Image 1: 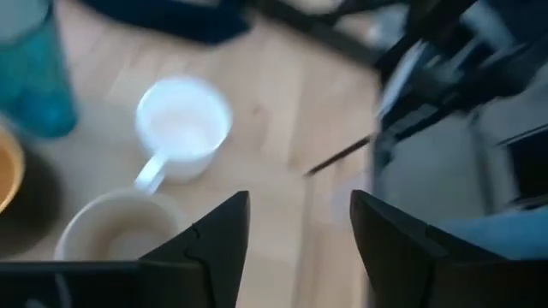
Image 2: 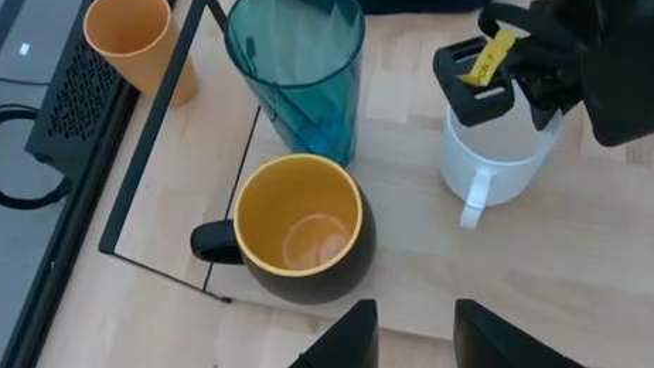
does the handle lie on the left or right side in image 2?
left
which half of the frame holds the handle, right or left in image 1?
left
